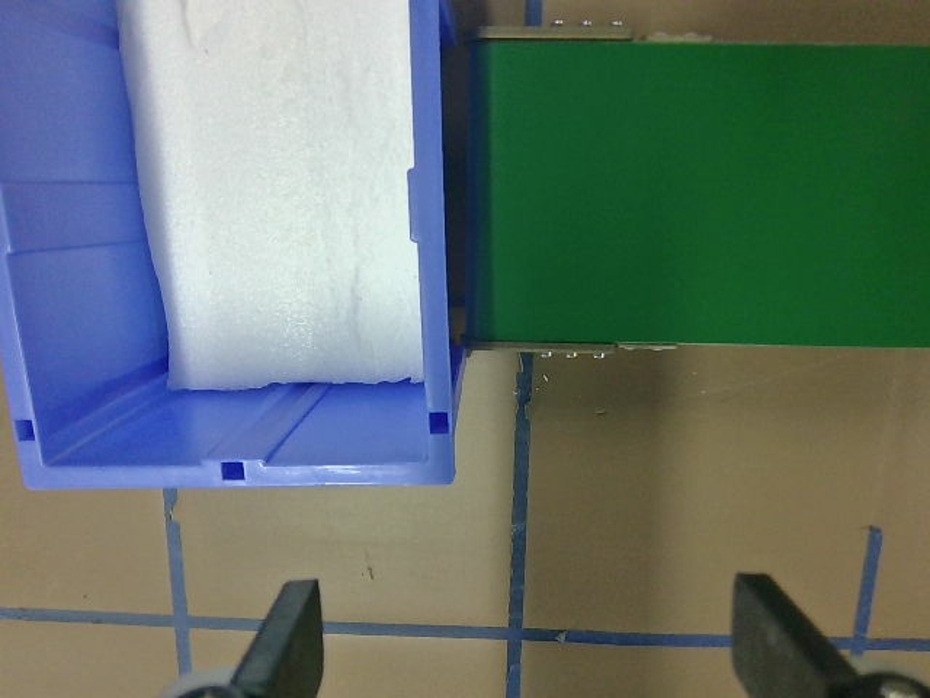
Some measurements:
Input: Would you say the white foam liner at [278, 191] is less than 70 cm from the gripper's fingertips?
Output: yes
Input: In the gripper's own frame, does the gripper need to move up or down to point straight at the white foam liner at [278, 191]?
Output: up
